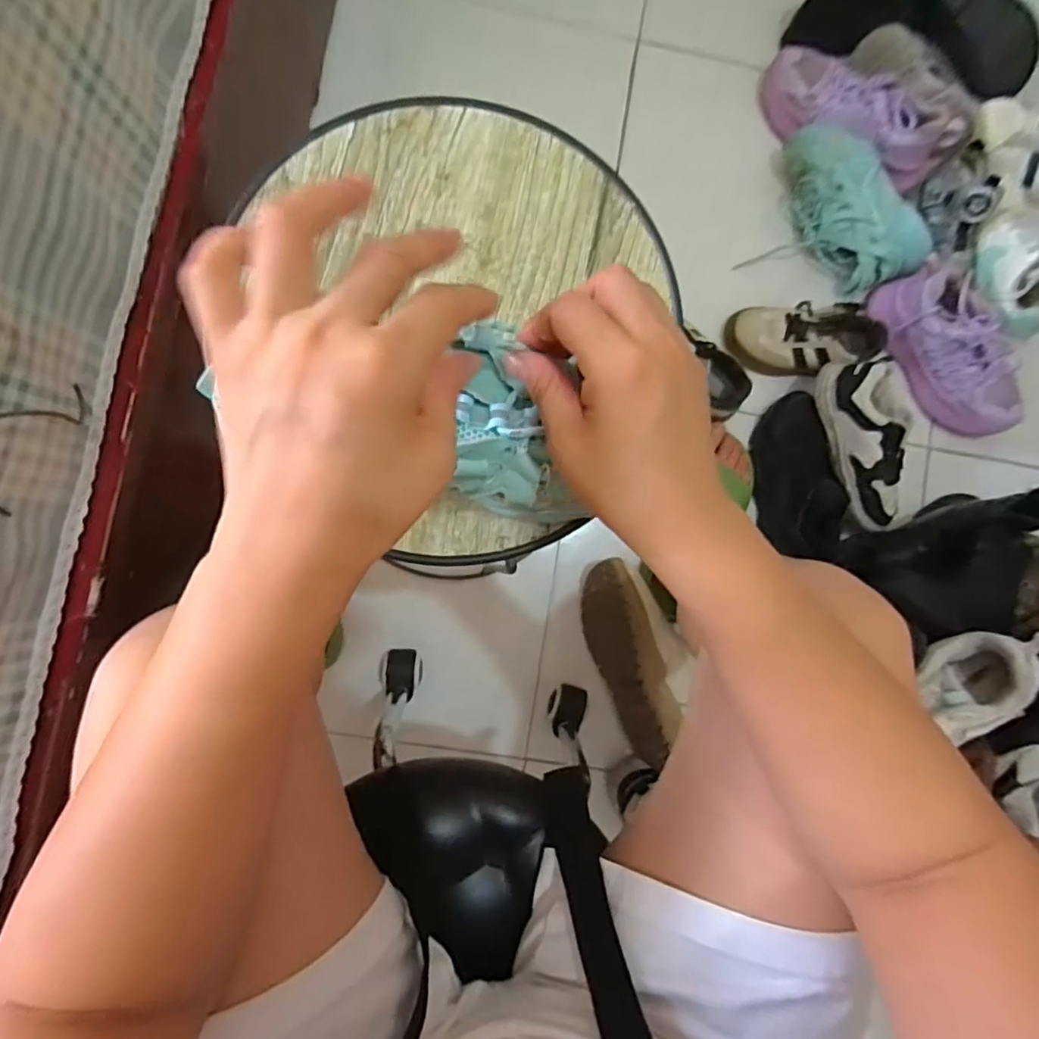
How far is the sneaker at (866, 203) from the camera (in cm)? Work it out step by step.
Opposite edges: (799, 130), (899, 277)
Actual size across the line of sight ~ 24.0 cm
Size in the image = sqrt((899 - 799)**2 + (277 - 130)**2) = 178 px
Focal length ~ 590 px
Distance = focal length * actual size / size in the image = 590 * 24.0 / 178 = 79.6 cm
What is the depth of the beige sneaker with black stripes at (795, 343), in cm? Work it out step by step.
Opposite edges: (723, 338), (886, 338)
Actual size across the line of sight ~ 21.8 cm
Size in the image = 886 - 723 = 163 px
Distance = focal length * actual size / size in the image = 590 * 21.8 / 163 = 78.9 cm
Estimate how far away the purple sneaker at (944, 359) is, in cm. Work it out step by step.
Opposite edges: (908, 275), (994, 434)
Actual size across the line of sight ~ 24.2 cm
Size in the image = sqrt((994 - 908)**2 + (434 - 275)**2) = 181 px
Distance = focal length * actual size / size in the image = 590 * 24.2 / 181 = 78.9 cm
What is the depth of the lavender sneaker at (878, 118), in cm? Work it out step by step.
Opposite edges: (764, 71), (956, 153)
Actual size across the line of sight ~ 28.2 cm
Size in the image = sqrt((956 - 764)**2 + (153 - 71)**2) = 209 px
Distance = focal length * actual size / size in the image = 590 * 28.2 / 209 = 79.6 cm
